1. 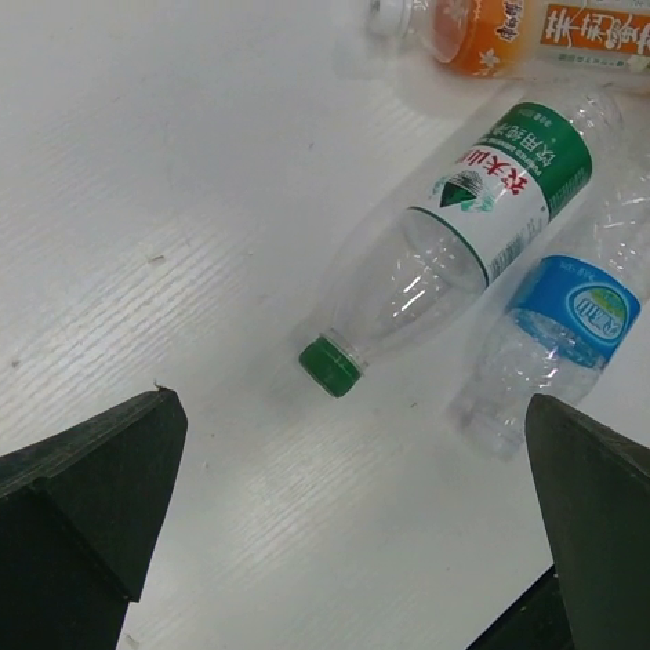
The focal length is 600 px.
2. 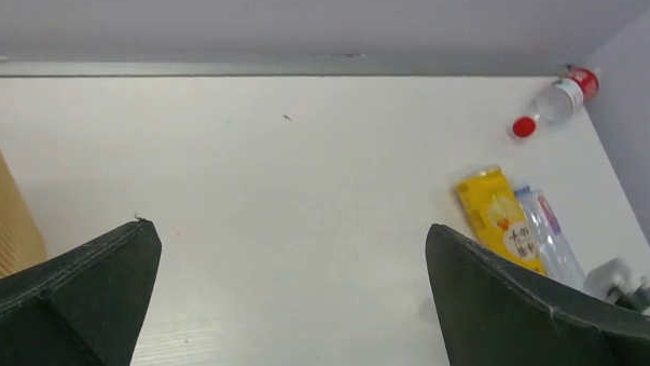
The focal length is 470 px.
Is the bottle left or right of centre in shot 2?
Right.
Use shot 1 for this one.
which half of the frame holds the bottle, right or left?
Right.
